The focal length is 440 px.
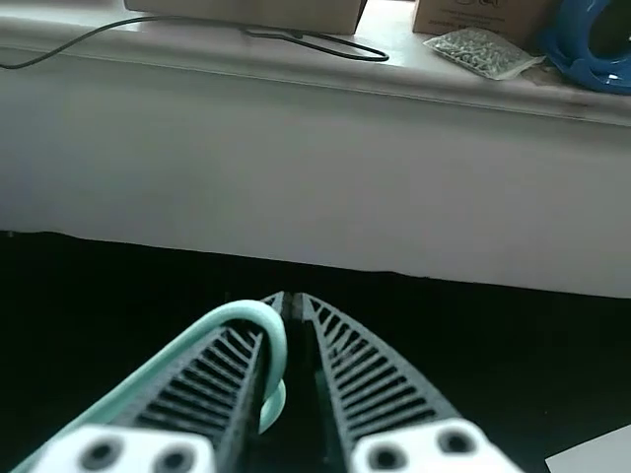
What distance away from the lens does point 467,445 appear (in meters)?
0.077

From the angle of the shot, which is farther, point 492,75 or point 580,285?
point 580,285

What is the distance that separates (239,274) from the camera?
0.548m

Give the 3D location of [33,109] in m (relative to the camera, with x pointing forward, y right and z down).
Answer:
(0.403, -0.267, -0.115)

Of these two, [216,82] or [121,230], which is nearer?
[216,82]

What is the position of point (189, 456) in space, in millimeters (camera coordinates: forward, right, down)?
(73, -23, 36)

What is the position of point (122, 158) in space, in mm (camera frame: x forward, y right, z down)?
(442, -203, -78)

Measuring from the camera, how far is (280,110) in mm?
396

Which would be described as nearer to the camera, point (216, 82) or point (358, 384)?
point (358, 384)

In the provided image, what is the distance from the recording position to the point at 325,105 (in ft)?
1.279

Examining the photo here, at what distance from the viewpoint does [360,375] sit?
99 mm

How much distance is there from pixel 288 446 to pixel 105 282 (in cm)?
28.7

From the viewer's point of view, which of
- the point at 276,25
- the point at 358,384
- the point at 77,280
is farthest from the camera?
the point at 77,280

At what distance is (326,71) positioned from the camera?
359 mm

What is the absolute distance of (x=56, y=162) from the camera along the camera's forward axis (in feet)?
1.472

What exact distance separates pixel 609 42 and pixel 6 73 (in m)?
0.513

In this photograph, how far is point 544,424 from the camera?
439 mm

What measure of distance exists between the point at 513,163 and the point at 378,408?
15.24 inches

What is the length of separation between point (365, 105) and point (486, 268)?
26.0cm

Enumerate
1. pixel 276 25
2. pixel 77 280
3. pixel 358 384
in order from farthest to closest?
1. pixel 77 280
2. pixel 276 25
3. pixel 358 384

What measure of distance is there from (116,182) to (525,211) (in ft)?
1.405

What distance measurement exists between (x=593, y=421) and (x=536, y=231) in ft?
0.651

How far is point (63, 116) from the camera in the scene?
40.8 cm
